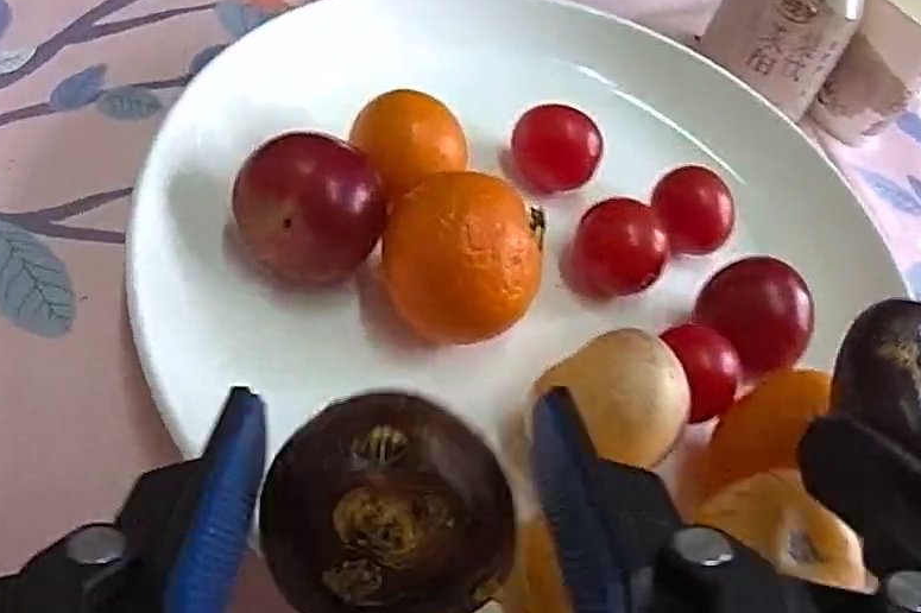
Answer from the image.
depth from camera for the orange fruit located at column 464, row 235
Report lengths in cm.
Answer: 17.6
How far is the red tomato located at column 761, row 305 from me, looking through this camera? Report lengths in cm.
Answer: 19.1
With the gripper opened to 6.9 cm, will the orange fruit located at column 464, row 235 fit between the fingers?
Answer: yes
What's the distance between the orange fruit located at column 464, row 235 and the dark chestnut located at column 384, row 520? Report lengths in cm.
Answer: 8.8
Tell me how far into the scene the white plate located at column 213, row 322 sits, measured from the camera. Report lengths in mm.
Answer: 178
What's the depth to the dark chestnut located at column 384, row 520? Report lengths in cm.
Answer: 9.9
